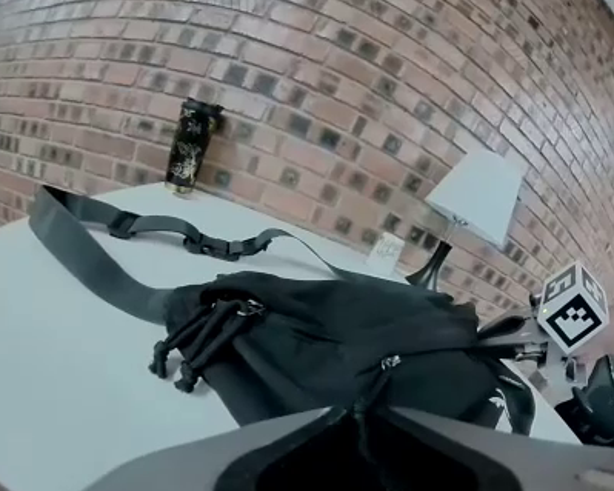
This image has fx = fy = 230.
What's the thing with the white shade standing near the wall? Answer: It's a table lamp with a dark base.
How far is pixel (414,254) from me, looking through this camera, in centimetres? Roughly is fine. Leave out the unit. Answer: 63
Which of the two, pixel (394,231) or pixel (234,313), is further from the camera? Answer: pixel (394,231)
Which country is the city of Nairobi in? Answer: Kenya
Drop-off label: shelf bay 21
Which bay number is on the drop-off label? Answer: Bay 21
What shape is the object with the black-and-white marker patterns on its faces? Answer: It's a cube.
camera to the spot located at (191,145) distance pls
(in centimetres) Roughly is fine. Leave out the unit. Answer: 48
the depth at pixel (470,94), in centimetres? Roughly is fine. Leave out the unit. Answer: 50
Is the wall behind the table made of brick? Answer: Yes, it's brick.
